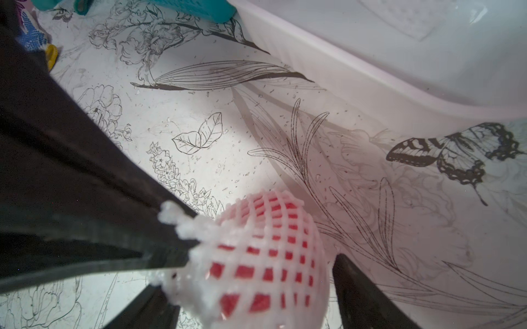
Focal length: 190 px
need the TCP aimed at the teal basket seen at (216, 10), camera frame up or down? Tell me briefly.

Up, in the camera frame.

how much further forward from fingertips to the teal basket seen at (216, 10)
Tell me briefly.

Around 0.194 m to go.

which way to nudge the arm for the teal basket seen at (216, 10), left or right
Tell me briefly.

Left, no doubt.

